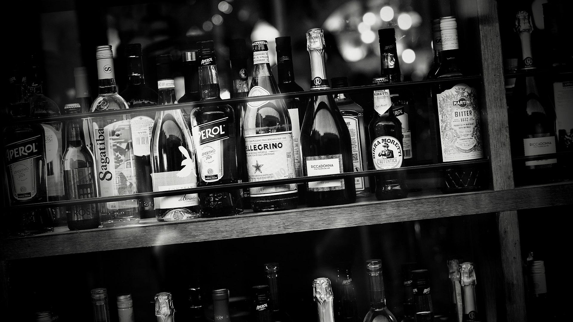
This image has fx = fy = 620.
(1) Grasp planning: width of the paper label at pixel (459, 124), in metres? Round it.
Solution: 0.07 m
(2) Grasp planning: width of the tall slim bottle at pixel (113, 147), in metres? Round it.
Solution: 0.06 m
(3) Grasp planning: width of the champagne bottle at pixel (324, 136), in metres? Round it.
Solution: 0.08 m
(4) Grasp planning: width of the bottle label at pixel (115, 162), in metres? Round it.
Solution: 0.06 m
